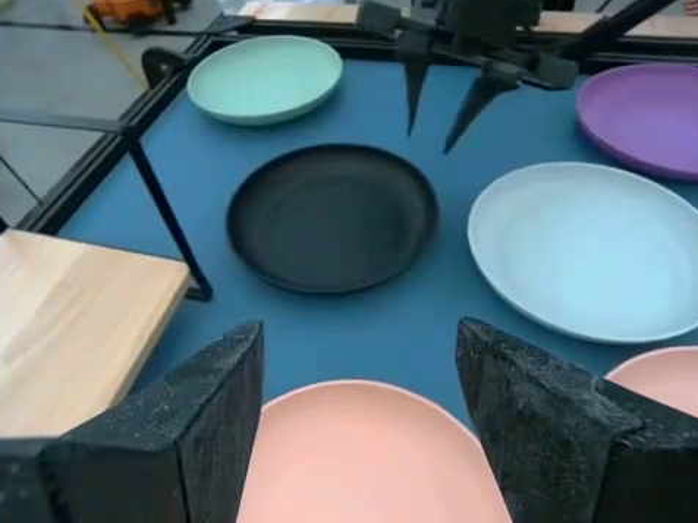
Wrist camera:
[request] The black plate seen at <335, 207>: which way does the white plate seen at <601, 257> have to move to get there, right or left?
[reply] left
[request] Does a forward translation of 88 cm leave the gripper's fingertips short of the point level with the black plate seen at <335, 207>? Yes or no?
[reply] No
